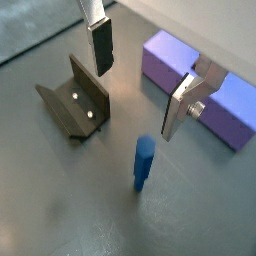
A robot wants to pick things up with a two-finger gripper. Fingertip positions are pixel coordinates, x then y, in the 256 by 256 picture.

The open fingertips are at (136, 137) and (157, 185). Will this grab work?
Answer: Yes

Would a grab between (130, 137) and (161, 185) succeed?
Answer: Yes

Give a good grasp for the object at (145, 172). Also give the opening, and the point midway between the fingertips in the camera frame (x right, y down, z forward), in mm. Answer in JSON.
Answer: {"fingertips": [[126, 155], [159, 167]], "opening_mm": 43, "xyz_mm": [22, 31, 193]}

